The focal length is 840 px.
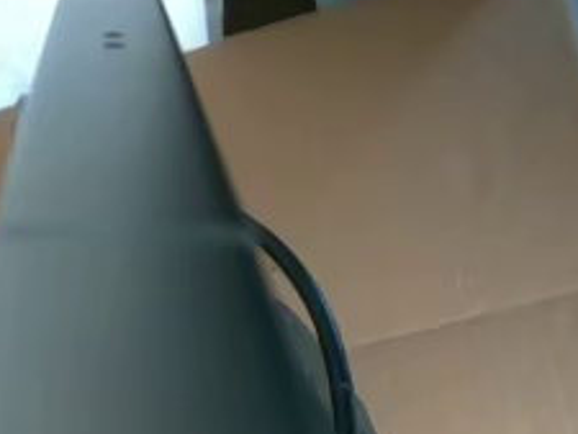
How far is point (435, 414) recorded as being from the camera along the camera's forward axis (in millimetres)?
1081

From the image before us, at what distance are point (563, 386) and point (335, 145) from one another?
1.336 feet

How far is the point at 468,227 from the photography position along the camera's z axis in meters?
1.096

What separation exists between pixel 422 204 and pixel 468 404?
256 mm

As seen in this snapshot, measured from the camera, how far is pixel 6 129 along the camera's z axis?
1114 mm

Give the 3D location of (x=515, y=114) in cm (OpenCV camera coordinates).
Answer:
(26.5, -12.1, 110.7)

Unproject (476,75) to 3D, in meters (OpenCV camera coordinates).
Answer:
(0.220, -0.170, 1.112)

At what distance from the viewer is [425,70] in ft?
3.650

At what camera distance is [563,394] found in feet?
3.574

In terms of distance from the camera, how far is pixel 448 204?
3.601ft

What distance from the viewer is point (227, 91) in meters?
1.112

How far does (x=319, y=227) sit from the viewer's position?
42.97 inches

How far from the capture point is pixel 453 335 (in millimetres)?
1088

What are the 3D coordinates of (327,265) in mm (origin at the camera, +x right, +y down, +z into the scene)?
(44, 63, 1087)

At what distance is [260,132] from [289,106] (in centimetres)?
4.8
